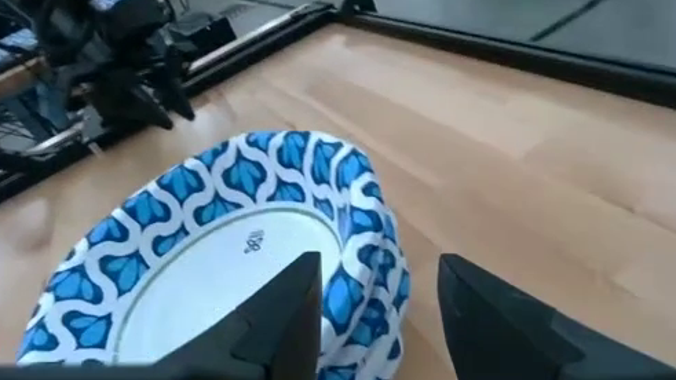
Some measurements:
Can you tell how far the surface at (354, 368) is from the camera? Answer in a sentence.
The depth is 6.5 inches.
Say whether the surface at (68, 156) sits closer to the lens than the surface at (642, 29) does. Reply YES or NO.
YES.
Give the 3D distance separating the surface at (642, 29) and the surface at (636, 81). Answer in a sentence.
It's about 91.4 inches.
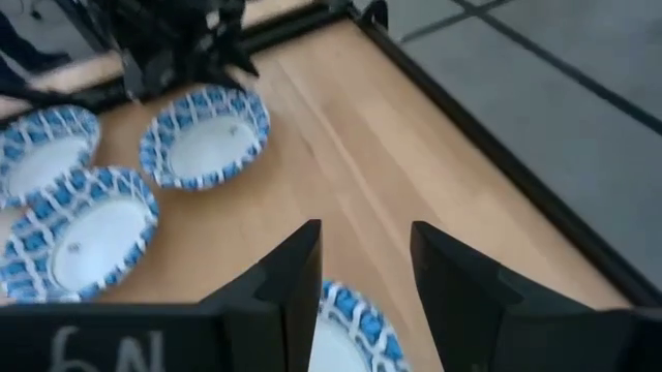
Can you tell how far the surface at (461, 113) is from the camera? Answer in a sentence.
The depth is 18.3 inches.
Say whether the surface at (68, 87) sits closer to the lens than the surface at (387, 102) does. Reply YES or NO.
NO.
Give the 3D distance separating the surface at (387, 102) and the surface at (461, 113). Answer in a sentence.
It's about 4.4 inches.
